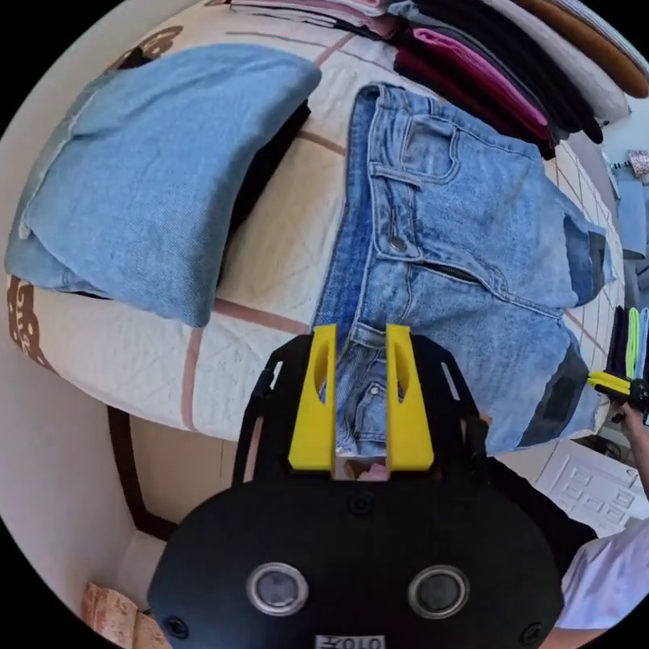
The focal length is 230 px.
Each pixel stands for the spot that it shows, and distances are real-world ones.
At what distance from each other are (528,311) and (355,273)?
1.052 feet

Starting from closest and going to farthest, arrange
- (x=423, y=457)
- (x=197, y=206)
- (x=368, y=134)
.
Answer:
(x=423, y=457)
(x=197, y=206)
(x=368, y=134)

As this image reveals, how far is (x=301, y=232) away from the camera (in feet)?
0.81

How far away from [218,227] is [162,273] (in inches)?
2.14

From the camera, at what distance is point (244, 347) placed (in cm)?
25.0

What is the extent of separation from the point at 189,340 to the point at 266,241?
0.14 meters

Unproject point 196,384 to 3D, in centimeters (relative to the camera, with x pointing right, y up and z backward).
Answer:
(-15.9, -7.2, -25.0)

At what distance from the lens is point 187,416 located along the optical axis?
0.26m

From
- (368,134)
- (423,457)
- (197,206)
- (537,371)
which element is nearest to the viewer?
(423,457)

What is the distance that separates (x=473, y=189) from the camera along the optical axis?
0.25 metres

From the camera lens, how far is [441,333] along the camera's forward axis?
0.25 meters

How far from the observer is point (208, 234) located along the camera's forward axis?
0.15 meters

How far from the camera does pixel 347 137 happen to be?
0.25m

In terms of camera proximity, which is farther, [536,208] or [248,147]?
[536,208]

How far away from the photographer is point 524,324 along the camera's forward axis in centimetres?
28.9

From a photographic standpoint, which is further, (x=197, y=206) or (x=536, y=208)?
(x=536, y=208)

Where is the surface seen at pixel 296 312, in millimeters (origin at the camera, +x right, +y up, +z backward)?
(-32, 13, -251)

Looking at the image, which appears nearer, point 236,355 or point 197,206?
point 197,206

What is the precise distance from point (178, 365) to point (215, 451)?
103.9cm

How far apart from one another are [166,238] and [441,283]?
28.8cm

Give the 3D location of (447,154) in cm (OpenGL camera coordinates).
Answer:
(18.2, 26.8, -25.7)

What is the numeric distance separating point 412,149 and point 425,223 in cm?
12.0

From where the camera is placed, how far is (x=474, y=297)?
0.870ft
